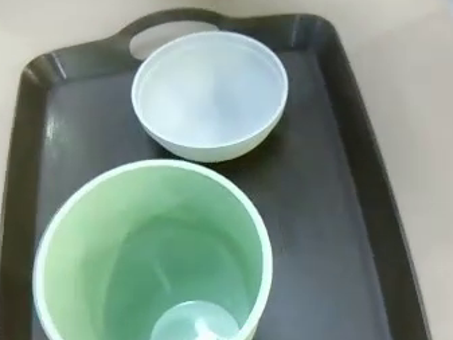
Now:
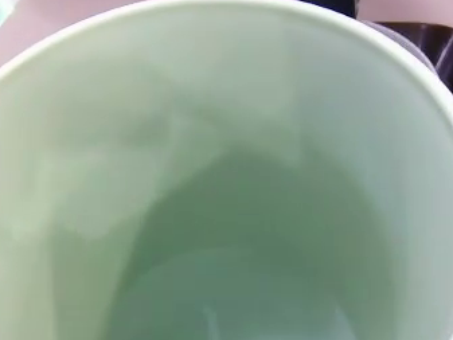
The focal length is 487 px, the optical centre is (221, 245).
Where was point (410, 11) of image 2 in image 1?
out of view
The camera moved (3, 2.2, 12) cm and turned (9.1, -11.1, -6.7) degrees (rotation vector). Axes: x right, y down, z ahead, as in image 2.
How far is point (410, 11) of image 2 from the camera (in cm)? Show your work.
Match in image 1: out of view, so can't triangulate
Depth by eye ≈ 34.9 cm
